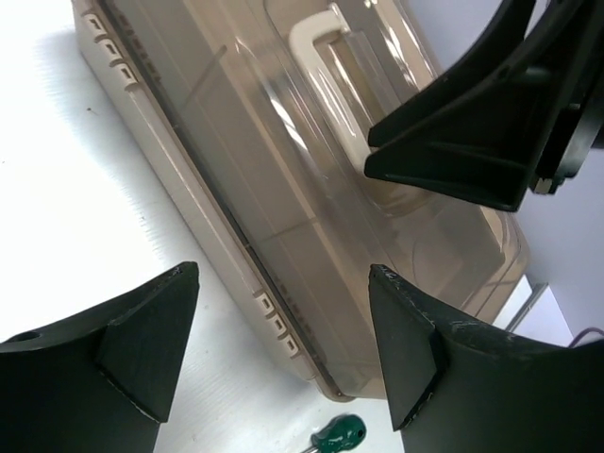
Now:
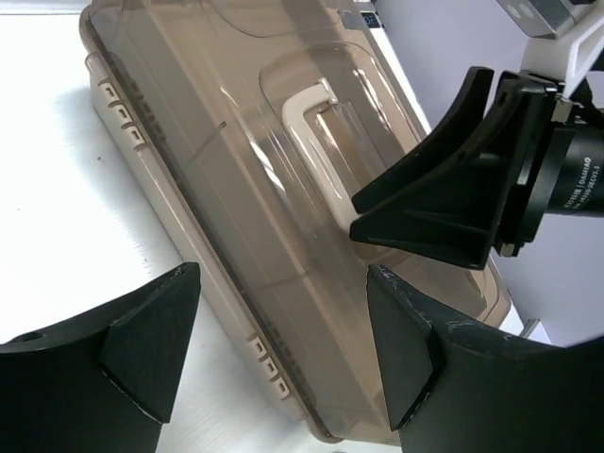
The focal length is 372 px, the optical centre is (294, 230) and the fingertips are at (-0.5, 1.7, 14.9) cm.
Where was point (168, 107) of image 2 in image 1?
[160, 38]
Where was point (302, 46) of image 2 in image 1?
out of view
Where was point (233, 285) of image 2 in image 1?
[237, 239]
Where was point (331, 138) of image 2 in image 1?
[343, 71]
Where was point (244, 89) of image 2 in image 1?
[247, 11]
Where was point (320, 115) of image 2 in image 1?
[331, 46]
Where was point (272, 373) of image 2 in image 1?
[280, 330]
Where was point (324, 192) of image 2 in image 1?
[336, 128]
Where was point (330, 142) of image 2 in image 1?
[342, 75]
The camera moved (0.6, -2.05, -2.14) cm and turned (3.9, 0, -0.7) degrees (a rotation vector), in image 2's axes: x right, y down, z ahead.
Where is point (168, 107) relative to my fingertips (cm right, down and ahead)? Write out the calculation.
Same point in image 1: (160, 38)
Lens distortion: small
With the camera's turn undone = (160, 38) rotated by (-3.9, 0, 0.7) degrees = (166, 67)
Shift in y = 67 - 107 = -40 px
Pixels from centre = 67 - 230 = -163 px
Depth = (focal length × move down - pixels from centre × move ahead) / shift = (372 × (-2.05) - (-163) × (-2.14)) / (-40) = (-762.6 - 348.82) / (-40) = -1111.42 / (-40) = 27.8 cm
Right of the camera = (x - centre x) × depth / focal length = (168 - 294) × 27.8 / 372 = -9.4 cm
Down from the camera = (y - centre y) × depth / focal length = (107 - 230) × 27.8 / 372 = -9.2 cm
From the fingertips = (right, down, depth) - fingertips = (-9.4, -9.2, 27.8) - (-0.5, 1.7, 14.9) = (-8.9, -10.9, 12.9) cm
Between the fingers? no
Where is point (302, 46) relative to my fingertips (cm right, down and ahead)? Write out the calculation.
Same point in image 1: out of view, so can't triangulate
Estimated depth ≈ 28.1 cm
Right of the camera = (x - centre x) × depth / focal length = (302 - 294) × 28.1 / 372 = 0.6 cm
Down from the camera = (y - centre y) × depth / focal length = (46 - 230) × 28.1 / 372 = -13.9 cm
From the fingertips = (right, down, depth) - fingertips = (0.6, -13.9, 28.1) - (-0.5, 1.7, 14.9) = (1.1, -15.6, 13.2) cm
Between the fingers? no
